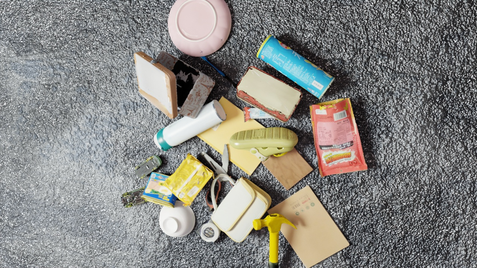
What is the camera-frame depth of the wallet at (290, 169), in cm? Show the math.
Edge pixels: (270, 156), (295, 184)
True size across the line of sight ≈ 10.7 cm
Size in pixels = √((295 − 270)² + (184 − 156)²) = 38 px
Focal length ≈ 340 px
Distance from the camera = focal length × true size / size in pixels = 340 × 10.7 / 38 = 95.7 cm
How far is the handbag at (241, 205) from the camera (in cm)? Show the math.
Edge pixels: (258, 186), (223, 232)
True size across the line of sight ≈ 16.6 cm
Size in pixels = √((258 − 223)² + (232 − 186)²) = 58 px
Distance from the camera = focal length × true size / size in pixels = 340 × 16.6 / 58 = 97.3 cm
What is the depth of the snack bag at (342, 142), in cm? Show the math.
Edge pixels: (332, 100), (344, 172)
True size across the line of sight ≈ 20.1 cm
Size in pixels = √((344 − 332)² + (172 − 100)²) = 73 px
Distance from the camera = focal length × true size / size in pixels = 340 × 20.1 / 73 = 93.6 cm
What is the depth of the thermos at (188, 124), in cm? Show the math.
Edge pixels: (156, 144), (222, 107)
True size across the line of sight ≈ 22.4 cm
Size in pixels = √((222 − 156)² + (144 − 107)²) = 76 px
Distance from the camera = focal length × true size / size in pixels = 340 × 22.4 / 76 = 100.2 cm
